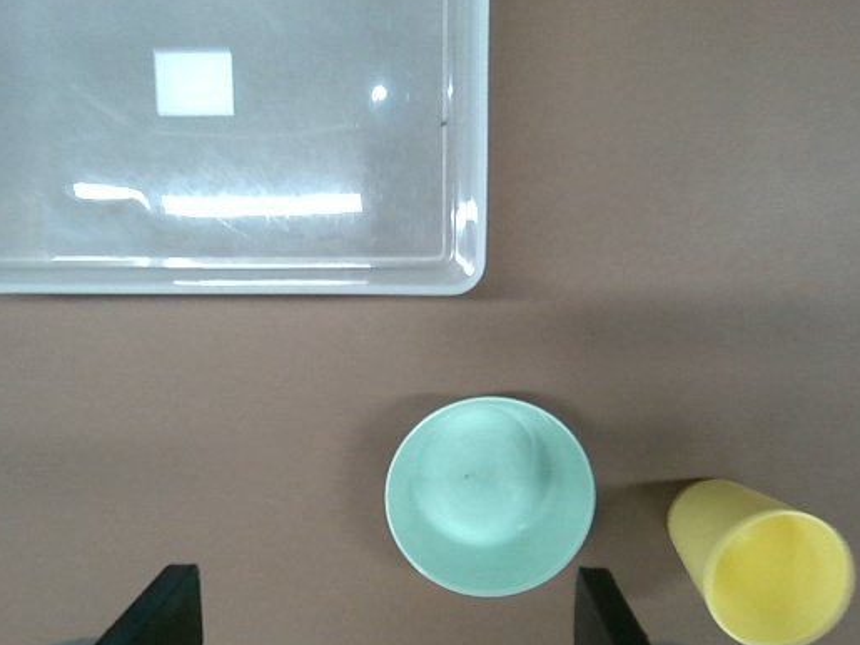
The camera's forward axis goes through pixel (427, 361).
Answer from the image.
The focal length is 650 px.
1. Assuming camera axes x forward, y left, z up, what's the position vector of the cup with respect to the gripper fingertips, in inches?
[8.6, -8.3, -2.3]
